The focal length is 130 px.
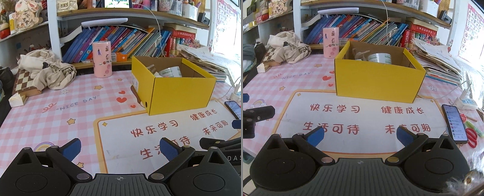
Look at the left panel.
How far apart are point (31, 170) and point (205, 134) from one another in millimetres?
381

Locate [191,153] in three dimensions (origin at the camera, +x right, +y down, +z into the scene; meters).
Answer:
(0.052, 0.040, 0.076)

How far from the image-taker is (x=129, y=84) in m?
0.521

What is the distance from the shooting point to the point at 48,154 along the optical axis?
0.076m

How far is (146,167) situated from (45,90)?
0.511 meters

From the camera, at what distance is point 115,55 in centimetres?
64.4

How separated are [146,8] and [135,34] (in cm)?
17.0

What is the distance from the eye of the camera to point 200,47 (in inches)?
27.81

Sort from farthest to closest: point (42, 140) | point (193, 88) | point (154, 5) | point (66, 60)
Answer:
point (66, 60) > point (154, 5) > point (193, 88) > point (42, 140)

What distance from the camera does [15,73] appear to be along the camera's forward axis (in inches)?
18.51

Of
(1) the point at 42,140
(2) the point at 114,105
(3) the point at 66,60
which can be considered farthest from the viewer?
(3) the point at 66,60

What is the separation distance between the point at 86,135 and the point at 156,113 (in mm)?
204

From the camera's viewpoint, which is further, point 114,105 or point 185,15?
point 185,15

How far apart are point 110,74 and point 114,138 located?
36.6 centimetres

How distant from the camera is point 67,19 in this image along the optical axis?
56.3 centimetres

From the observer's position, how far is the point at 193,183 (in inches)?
1.76

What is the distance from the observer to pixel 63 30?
697 mm

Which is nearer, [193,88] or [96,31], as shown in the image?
[193,88]

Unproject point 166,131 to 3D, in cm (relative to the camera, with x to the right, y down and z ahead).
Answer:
(11.9, 8.5, 30.6)

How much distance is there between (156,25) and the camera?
2.366 ft

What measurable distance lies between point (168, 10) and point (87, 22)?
0.424 m

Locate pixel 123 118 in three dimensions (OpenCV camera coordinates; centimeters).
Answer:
(0.7, 5.8, 34.8)

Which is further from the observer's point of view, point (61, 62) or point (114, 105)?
point (61, 62)
